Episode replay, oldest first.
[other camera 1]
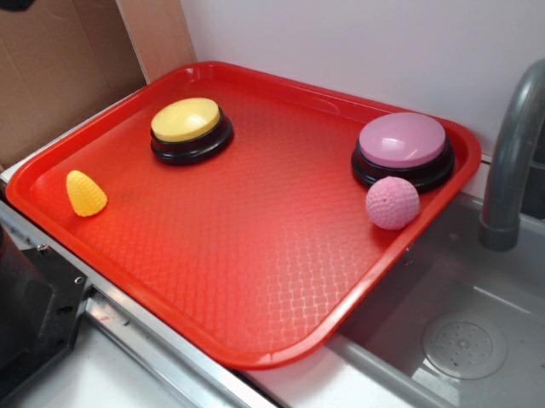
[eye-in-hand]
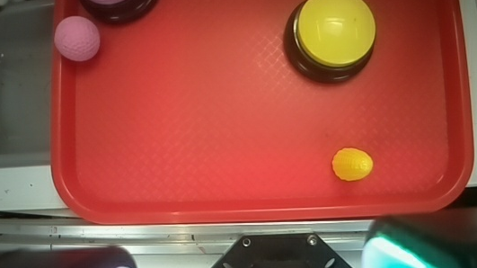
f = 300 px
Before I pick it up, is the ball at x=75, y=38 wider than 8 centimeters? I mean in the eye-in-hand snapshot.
Nope.
